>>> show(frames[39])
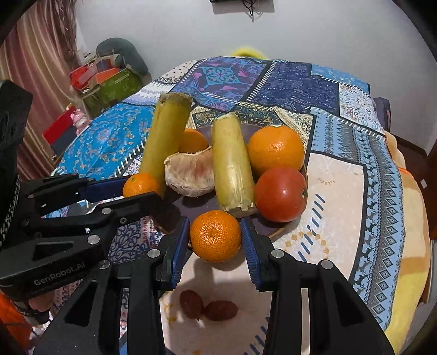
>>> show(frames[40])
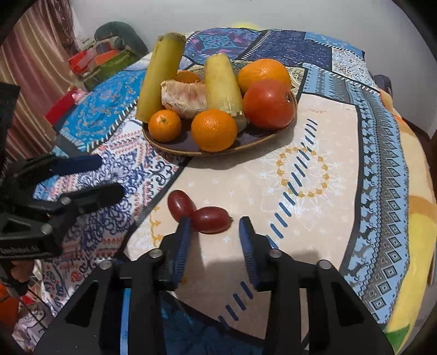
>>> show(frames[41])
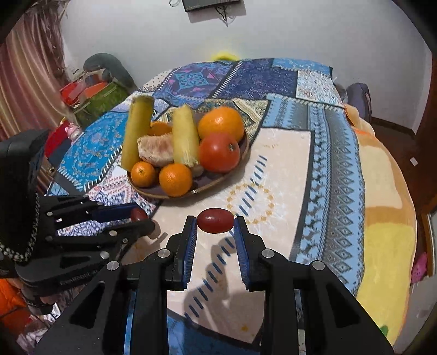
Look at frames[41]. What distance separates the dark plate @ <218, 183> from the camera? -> The camera is 210 mm from the dark plate @ <218, 183>.
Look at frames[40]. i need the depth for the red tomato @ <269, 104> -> Approximately 122 mm.
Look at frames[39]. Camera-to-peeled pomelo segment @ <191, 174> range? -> 165 mm or so.
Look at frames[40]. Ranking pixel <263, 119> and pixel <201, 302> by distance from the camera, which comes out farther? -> That would be pixel <263, 119>.
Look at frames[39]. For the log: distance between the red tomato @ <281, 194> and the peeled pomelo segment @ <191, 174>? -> About 87 mm apart.
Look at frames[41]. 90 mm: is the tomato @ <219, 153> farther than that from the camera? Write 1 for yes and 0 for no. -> 1
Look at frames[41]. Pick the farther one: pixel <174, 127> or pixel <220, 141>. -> It would be pixel <174, 127>.
